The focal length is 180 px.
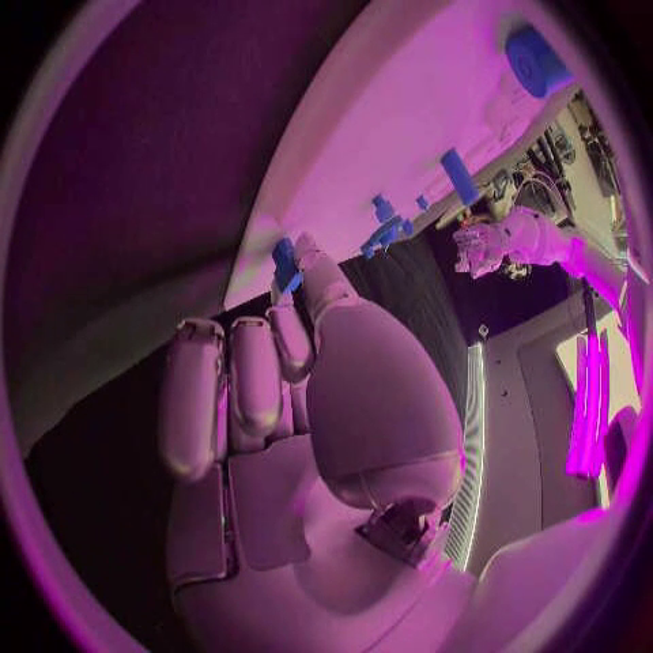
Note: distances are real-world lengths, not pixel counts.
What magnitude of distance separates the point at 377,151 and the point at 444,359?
5.687ft

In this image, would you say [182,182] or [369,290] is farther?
[369,290]

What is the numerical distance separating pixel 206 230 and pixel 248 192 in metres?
0.026

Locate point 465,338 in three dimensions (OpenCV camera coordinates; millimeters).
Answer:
(2215, 155, 2294)

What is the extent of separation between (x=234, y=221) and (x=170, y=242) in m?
0.035

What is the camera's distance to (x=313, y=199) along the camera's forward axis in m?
0.079

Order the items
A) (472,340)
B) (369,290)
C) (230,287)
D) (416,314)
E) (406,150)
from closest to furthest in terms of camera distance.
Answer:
(406,150) < (230,287) < (369,290) < (416,314) < (472,340)

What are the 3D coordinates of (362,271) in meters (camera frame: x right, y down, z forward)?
(0.213, -0.229, 0.933)

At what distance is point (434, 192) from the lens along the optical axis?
20.6 centimetres

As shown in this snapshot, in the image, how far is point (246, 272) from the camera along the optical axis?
0.440 ft

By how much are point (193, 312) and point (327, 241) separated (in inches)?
5.30

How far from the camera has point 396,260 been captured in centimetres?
128.9

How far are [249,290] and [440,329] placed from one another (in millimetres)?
1820

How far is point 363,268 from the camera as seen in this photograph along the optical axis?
0.950m

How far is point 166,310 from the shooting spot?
0.102m

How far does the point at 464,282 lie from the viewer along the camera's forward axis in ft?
6.927

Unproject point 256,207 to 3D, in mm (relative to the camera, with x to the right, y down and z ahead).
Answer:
(-34, -50, 84)

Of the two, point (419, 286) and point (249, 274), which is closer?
point (249, 274)

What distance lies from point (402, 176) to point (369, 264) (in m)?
0.941

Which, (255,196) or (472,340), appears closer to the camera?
(255,196)

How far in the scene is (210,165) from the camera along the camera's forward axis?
0.051 metres

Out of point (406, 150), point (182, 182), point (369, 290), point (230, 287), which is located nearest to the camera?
point (182, 182)

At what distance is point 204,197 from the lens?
0.061 meters
